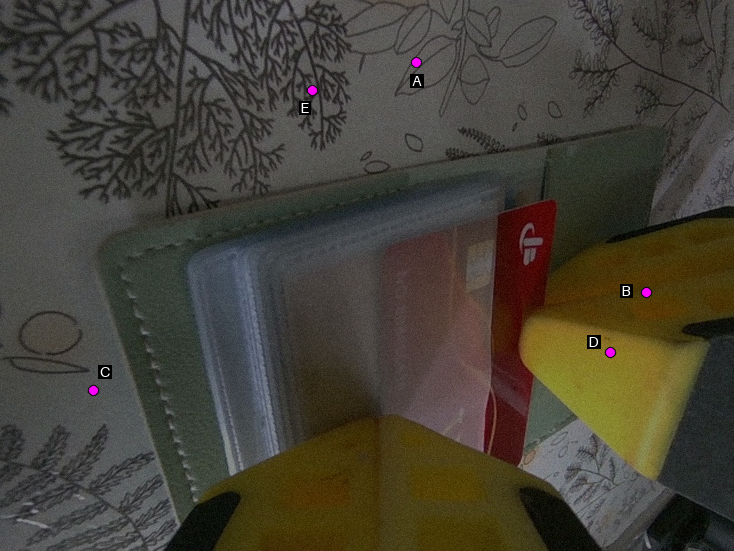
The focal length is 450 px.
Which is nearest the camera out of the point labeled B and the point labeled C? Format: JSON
{"estimate": "point labeled C"}
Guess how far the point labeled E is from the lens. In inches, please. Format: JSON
{"estimate_in": 3.0}
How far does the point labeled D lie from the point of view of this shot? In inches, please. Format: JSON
{"estimate_in": 3.6}
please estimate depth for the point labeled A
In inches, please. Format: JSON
{"estimate_in": 3.4}
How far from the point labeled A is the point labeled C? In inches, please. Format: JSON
{"estimate_in": 3.2}
